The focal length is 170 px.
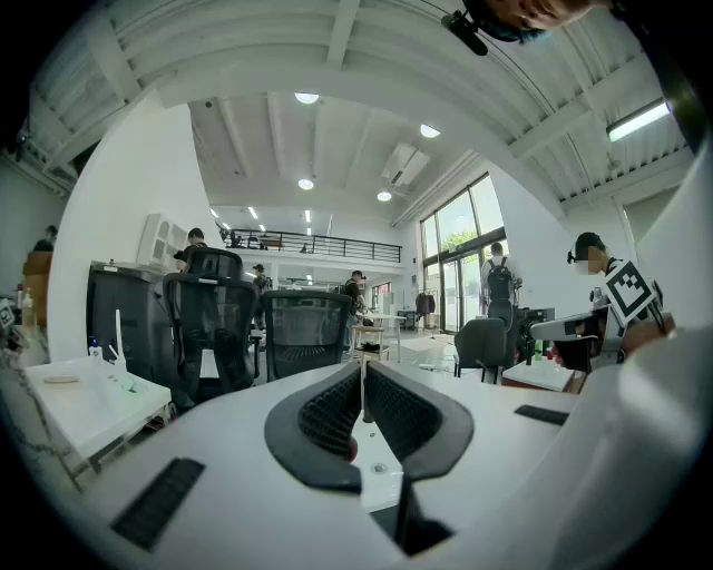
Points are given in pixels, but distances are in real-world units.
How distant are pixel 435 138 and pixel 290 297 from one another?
17.266 ft

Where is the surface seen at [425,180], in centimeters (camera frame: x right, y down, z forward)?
(215.9, -328.2, 472.6)

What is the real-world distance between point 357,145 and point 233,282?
514.2 centimetres

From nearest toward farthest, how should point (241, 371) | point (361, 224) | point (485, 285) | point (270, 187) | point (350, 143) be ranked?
1. point (241, 371)
2. point (485, 285)
3. point (350, 143)
4. point (270, 187)
5. point (361, 224)

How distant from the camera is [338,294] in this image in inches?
35.36

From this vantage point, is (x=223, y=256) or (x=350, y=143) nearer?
(x=223, y=256)

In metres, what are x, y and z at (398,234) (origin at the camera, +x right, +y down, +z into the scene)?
(1.712, -2.052, 6.883)

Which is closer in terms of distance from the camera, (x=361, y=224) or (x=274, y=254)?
(x=274, y=254)

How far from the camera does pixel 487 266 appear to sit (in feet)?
6.608

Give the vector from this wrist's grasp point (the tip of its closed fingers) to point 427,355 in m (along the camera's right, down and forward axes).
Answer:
(1.248, 1.279, 2.673)

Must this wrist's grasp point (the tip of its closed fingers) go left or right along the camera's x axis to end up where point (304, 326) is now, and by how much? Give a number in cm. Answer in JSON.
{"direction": "left", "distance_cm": 30.7}

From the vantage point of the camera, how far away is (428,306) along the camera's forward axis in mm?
5105

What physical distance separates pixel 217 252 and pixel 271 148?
530.1 cm

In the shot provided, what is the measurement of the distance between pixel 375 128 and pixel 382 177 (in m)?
1.790

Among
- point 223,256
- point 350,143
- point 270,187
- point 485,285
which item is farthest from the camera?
point 270,187

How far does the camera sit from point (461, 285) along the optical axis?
4.421m

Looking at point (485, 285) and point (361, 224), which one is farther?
point (361, 224)

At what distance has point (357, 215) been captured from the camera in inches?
243.41

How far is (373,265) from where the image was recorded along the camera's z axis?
20.735 ft

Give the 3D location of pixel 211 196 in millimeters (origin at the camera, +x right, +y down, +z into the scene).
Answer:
(-4980, -2928, 4249)

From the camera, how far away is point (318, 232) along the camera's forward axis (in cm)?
621.4

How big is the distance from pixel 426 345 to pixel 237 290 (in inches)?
147.83

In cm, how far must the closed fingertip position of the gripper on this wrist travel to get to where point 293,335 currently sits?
91.0

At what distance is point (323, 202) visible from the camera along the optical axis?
5672 mm

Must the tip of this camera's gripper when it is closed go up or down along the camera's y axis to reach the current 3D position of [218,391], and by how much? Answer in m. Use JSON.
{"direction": "down", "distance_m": 0.521}

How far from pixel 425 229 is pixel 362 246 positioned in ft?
8.133

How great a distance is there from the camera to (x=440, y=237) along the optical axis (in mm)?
5230
